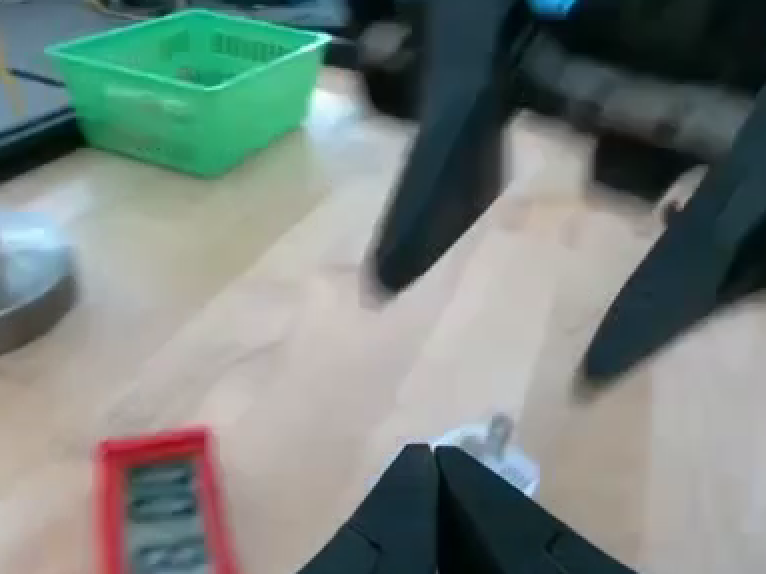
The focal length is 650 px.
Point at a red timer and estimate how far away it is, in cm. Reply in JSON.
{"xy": [167, 551], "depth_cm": 17.3}
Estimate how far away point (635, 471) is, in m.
0.230
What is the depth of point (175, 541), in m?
0.176
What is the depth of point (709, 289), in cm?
12.1
